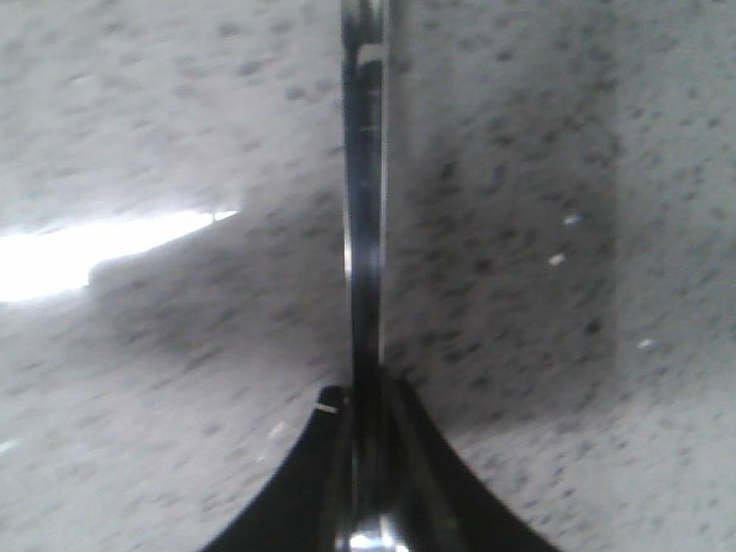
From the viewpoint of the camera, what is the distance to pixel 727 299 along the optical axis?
0.13 metres

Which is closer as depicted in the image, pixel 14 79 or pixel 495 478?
pixel 14 79

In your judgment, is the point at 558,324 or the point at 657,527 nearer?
the point at 558,324

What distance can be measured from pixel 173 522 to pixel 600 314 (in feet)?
0.34

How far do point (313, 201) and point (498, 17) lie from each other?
0.04 m

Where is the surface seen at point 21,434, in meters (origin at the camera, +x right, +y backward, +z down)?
(-0.071, -0.125, 0.032)

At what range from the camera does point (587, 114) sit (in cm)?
11.2

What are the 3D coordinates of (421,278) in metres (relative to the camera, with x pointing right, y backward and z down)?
(0.011, -0.119, 0.000)

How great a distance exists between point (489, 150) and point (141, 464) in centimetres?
9.6

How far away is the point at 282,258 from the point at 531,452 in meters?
0.07

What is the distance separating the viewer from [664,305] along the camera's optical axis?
0.13 m

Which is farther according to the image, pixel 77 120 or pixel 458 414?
pixel 458 414

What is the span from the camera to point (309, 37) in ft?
0.34

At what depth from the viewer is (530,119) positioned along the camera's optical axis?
0.11 m

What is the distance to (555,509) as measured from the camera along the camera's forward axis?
142mm

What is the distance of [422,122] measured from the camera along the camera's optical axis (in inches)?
4.30

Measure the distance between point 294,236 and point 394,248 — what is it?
0.063 ft

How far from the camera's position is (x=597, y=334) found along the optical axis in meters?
0.13

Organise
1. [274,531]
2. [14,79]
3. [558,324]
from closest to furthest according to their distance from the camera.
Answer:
[274,531] → [14,79] → [558,324]

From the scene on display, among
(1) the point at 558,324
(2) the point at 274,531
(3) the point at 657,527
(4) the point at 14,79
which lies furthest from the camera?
(3) the point at 657,527

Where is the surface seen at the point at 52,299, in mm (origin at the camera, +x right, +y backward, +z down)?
(-60, -115, 4)

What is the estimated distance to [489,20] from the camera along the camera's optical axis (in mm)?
104

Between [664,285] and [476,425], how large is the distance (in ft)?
0.16
